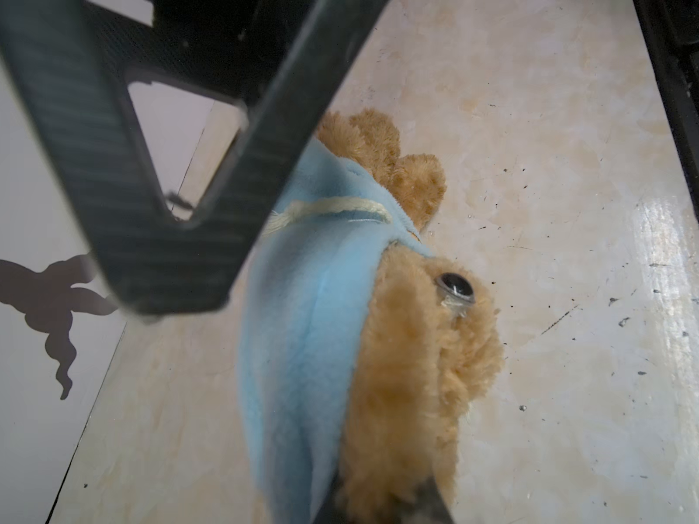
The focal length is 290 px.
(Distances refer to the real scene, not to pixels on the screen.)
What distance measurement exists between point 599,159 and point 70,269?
719 mm

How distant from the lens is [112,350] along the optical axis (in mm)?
540

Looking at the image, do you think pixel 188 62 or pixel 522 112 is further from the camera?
pixel 522 112

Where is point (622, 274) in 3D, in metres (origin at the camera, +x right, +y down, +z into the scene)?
(0.198, 0.009, 0.193)

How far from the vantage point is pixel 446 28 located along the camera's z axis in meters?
0.370

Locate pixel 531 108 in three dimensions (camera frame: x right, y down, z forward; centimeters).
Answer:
(18.3, -14.4, 27.0)

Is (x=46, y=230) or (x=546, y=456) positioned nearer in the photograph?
(x=546, y=456)

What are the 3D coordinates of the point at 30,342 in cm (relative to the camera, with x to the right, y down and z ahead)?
(-45.8, 10.8, 47.7)

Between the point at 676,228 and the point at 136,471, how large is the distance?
23.12 inches

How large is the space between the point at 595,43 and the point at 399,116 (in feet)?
0.680

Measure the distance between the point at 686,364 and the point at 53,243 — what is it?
751mm

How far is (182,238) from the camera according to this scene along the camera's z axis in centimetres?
5.1

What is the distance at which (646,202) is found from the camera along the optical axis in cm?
19.8

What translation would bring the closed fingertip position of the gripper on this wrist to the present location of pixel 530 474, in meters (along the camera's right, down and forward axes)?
(0.112, 0.086, 0.093)

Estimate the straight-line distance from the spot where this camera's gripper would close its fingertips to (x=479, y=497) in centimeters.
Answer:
16.9

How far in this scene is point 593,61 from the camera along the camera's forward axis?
25.2cm

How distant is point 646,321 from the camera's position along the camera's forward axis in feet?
0.587

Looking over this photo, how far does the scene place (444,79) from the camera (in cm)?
34.1

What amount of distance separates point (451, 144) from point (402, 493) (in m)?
0.311

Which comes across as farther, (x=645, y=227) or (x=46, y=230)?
(x=46, y=230)

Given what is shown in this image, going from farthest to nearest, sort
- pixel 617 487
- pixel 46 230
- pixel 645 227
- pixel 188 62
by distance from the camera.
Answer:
pixel 46 230 → pixel 645 227 → pixel 617 487 → pixel 188 62

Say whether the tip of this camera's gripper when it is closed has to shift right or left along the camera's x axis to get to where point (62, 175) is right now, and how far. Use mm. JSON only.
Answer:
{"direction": "left", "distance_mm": 48}

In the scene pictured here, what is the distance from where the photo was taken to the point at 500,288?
0.769 ft

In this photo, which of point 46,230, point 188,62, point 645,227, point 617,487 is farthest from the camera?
point 46,230

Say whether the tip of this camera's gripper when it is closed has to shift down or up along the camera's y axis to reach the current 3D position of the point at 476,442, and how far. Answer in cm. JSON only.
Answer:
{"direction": "down", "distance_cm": 7.7}

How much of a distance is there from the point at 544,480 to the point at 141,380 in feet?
1.620

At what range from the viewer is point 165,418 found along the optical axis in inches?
15.61
